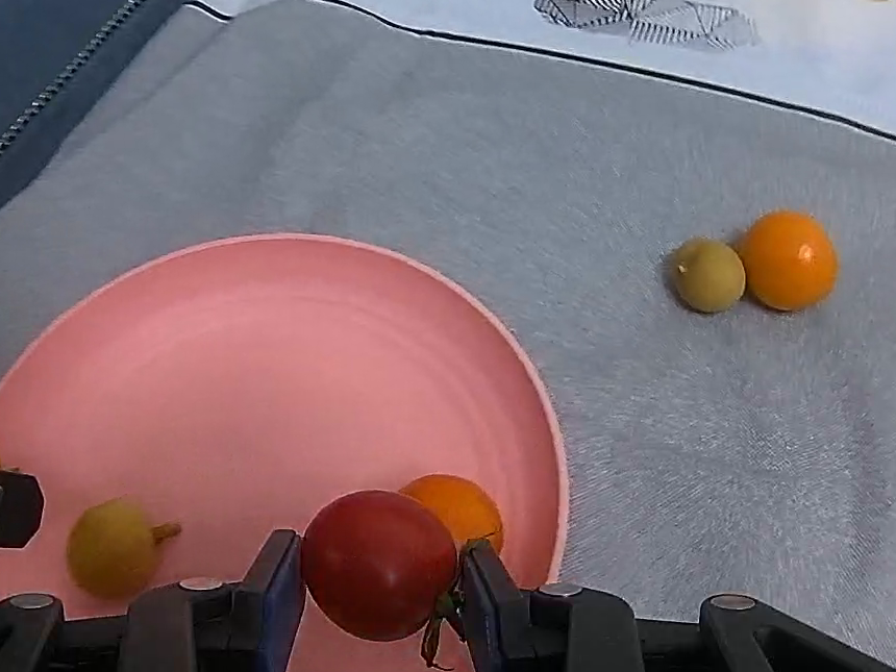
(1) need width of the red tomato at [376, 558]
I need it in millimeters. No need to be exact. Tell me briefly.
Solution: Somewhere near 27mm.
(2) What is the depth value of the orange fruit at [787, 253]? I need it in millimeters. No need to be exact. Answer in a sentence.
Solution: It's roughly 259mm from the lens.
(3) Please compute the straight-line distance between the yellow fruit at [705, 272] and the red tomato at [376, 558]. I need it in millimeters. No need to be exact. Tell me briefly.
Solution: Just about 195mm.
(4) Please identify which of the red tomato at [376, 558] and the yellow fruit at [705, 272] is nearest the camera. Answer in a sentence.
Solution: The red tomato is closer to the camera.
